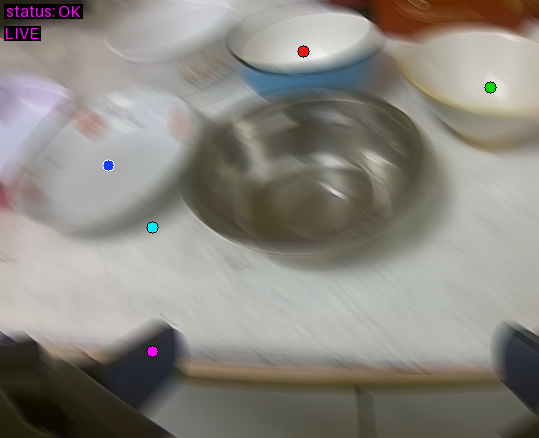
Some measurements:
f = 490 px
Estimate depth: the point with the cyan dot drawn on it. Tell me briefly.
Looks like 0.392 metres.

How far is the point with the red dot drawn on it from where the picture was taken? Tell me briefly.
0.493 metres from the camera.

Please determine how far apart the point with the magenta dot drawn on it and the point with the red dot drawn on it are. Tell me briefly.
Around 0.437 metres.

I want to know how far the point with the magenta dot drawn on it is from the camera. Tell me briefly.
Roughly 0.116 metres.

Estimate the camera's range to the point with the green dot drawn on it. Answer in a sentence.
Its depth is about 0.412 metres.

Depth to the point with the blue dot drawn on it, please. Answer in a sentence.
The depth is 0.457 metres.

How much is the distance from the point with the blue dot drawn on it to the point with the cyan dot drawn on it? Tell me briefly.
About 0.108 metres, straight-line.

